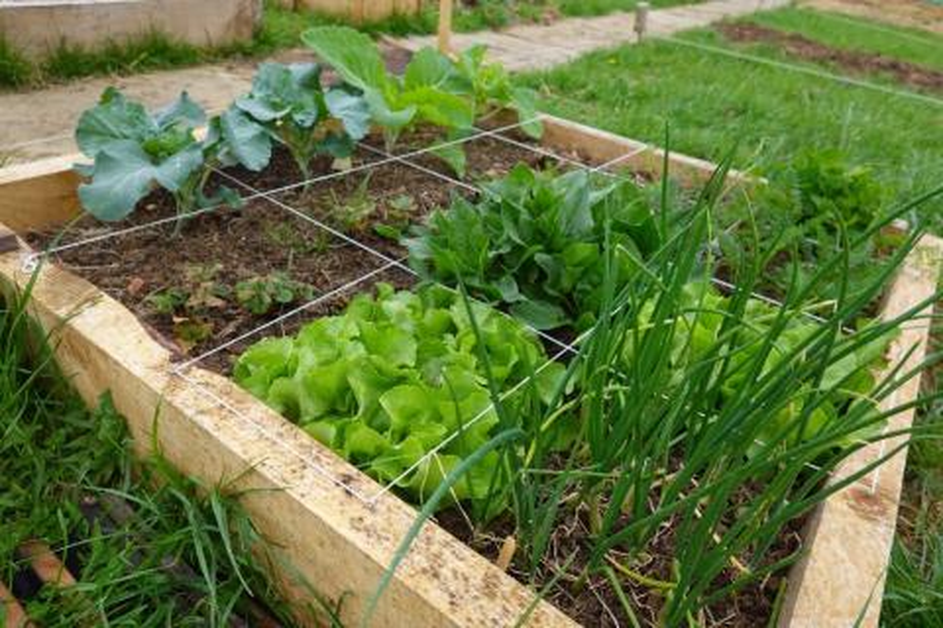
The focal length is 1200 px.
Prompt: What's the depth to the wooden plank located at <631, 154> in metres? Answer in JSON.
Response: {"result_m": 2.77}

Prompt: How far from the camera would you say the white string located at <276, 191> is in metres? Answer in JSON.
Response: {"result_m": 2.30}

